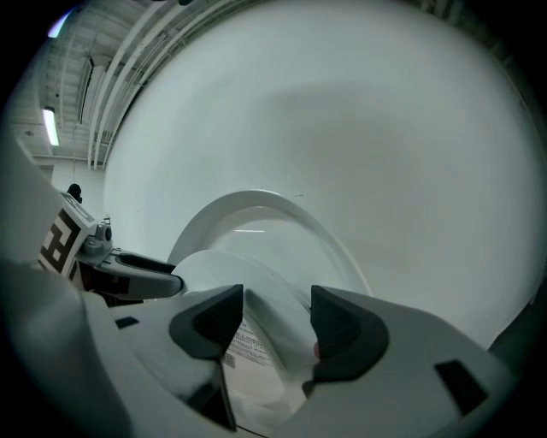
Question: Which one is more in the foreground, pixel (271,141) or pixel (215,146)?
Answer: pixel (271,141)

Question: Pixel (295,197) from pixel (313,174), distance? Use centimetres.
Answer: 4.6

Question: Camera distance of pixel (313,174)? Use centimetres.
Answer: 19.0

Question: In this image, which is closer: pixel (272,107) or pixel (359,205)?
Answer: pixel (359,205)

Question: What depth does the camera see pixel (295,197) at? Use centimetres.
Answer: 19.6

Question: What's the distance between pixel (359,205) and pixel (271,141)? Use centimetres.
Answer: 18.7

Question: How far off is pixel (313,138) from whoever took this picture? Use centimetres.
Answer: 19.3

Question: What is the Euclidean distance between pixel (272,107) and pixel (215,146)? Use centimetres.
Answer: 15.5

